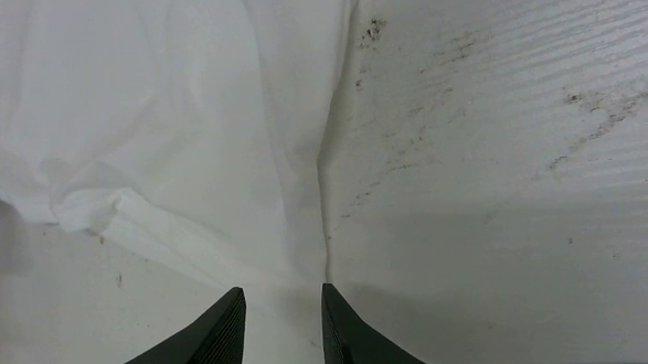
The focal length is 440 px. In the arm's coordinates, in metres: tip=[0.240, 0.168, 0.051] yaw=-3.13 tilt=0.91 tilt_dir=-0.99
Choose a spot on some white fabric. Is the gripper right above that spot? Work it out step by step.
White fabric: at (156, 102)
Going straight down, the gripper lands at: (333, 275)
Gap right in the picture: about -0.100 m
Gap up in the picture: about 0.079 m
Picture right, in the arm's axes = (cos(yaw), sin(yaw)) = (cos(-3.13), sin(-3.13)) = (-1.000, -0.012)
Picture up, in the arm's axes = (-sin(yaw), cos(yaw)) = (0.012, -1.000)
Move = gap right * picture right + gap up * picture up = -0.100 * (-1.000, -0.012) + 0.079 * (0.012, -1.000) = (0.101, -0.078) m
Target = tip + move = (0.240, 0.168) + (0.101, -0.078) = (0.341, 0.090) m
Distance to move = sqrt(0.101^2 + (-0.078)^2) = 0.128 m
Lined up (within 0.02 m)? 0.128 >= 0.02, so no
